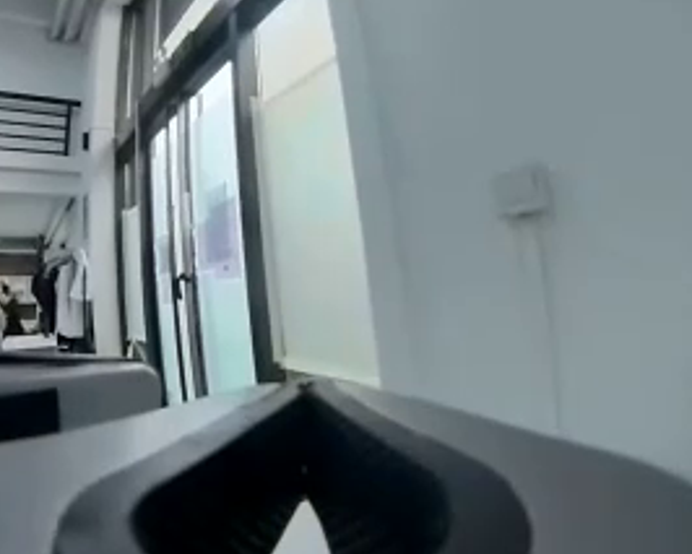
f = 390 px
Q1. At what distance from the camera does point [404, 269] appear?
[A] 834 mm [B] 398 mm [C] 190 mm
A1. [A] 834 mm

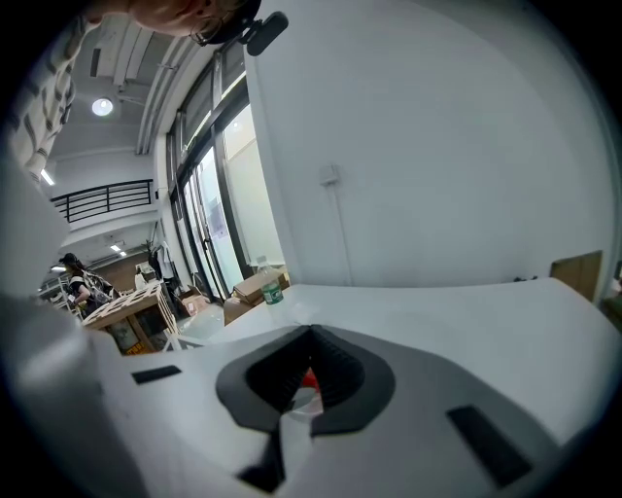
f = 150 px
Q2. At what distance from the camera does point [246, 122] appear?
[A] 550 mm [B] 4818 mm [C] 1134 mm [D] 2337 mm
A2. [C] 1134 mm

